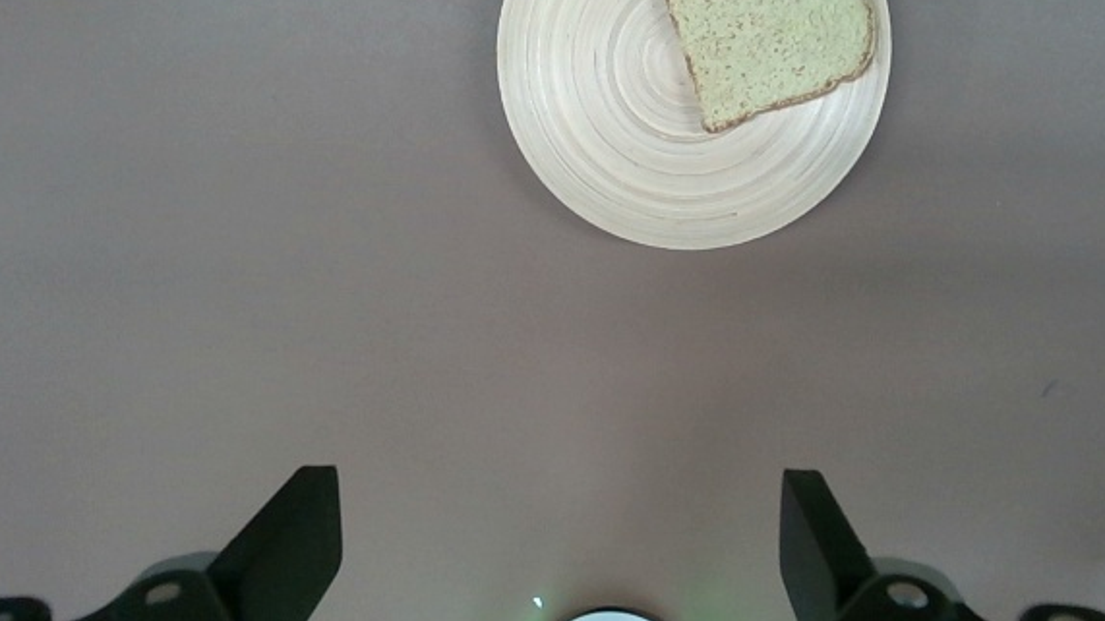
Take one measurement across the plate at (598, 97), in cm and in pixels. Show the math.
Real size: about 29.5 cm
Opposite edges: (498, 48), (889, 48)
Size in the image = 889 - 498 = 391 px
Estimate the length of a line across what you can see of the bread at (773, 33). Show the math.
Real size: about 13.9 cm
Opposite edges: (688, 62), (870, 1)
Size in the image = sqrt((870 - 688)^2 + (62 - 1)^2) = 192 px
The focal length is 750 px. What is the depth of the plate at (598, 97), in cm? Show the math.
Depth = focal length * real size / size in the image = 750 * 29.5 / 391 = 56.6 cm
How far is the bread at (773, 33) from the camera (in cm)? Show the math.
Depth = focal length * real size / size in the image = 750 * 13.9 / 192 = 54.3 cm
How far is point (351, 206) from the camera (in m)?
0.659
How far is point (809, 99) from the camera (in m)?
0.576
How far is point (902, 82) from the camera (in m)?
0.613
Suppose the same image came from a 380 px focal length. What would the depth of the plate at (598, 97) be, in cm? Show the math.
Depth = focal length * real size / size in the image = 380 * 29.5 / 391 = 28.7 cm
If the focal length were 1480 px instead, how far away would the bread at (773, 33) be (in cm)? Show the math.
Depth = focal length * real size / size in the image = 1480 * 13.9 / 192 = 107.1 cm
